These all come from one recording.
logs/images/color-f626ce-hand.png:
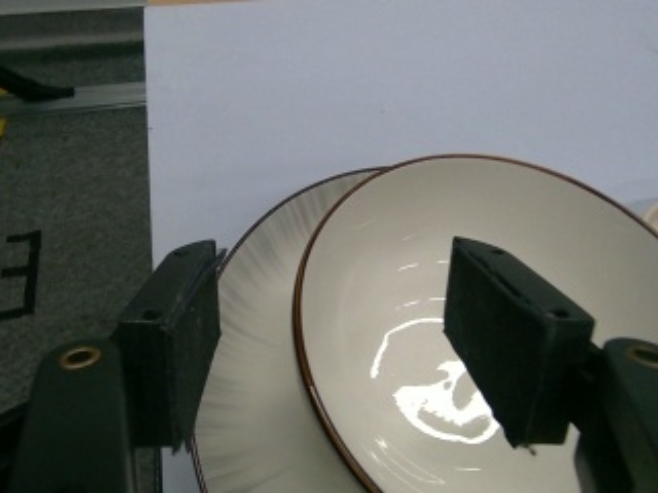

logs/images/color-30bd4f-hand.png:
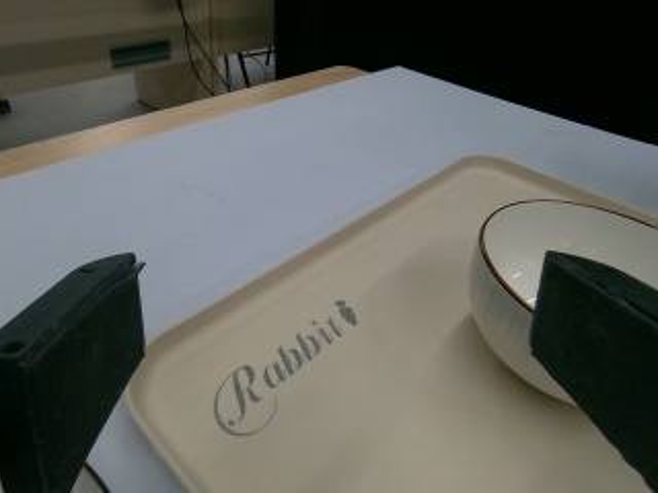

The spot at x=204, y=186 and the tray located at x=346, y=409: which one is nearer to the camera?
tray located at x=346, y=409
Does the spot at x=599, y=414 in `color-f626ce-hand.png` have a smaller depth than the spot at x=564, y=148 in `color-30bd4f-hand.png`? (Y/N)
Y
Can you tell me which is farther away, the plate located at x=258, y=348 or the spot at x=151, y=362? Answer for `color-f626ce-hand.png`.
plate located at x=258, y=348
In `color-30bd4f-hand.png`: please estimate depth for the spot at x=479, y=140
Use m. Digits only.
0.486
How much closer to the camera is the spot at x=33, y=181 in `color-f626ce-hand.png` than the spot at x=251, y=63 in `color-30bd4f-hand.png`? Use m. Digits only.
1.027
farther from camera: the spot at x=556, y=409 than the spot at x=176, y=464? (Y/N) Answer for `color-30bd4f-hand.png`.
Y
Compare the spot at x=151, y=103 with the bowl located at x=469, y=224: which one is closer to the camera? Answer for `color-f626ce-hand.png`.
bowl located at x=469, y=224
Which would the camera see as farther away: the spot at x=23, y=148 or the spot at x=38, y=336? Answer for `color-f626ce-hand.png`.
spot at x=23, y=148
